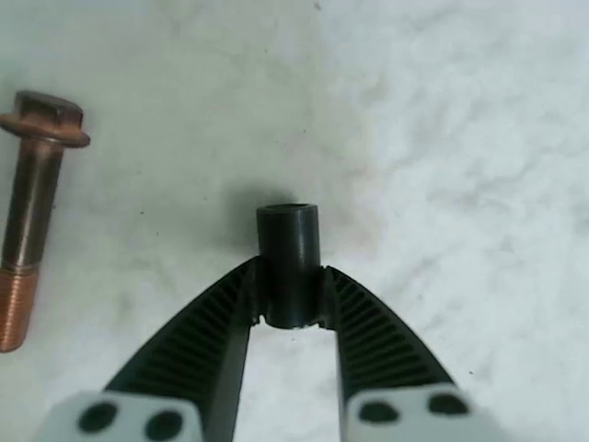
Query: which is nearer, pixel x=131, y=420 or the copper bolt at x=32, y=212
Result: pixel x=131, y=420
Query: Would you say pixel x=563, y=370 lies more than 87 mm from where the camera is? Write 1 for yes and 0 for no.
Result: 1
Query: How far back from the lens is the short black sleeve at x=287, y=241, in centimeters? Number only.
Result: 12.1
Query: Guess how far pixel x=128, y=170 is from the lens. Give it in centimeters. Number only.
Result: 12.3
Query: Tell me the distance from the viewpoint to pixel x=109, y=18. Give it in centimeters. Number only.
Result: 11.3
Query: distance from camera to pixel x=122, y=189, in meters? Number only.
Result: 0.124
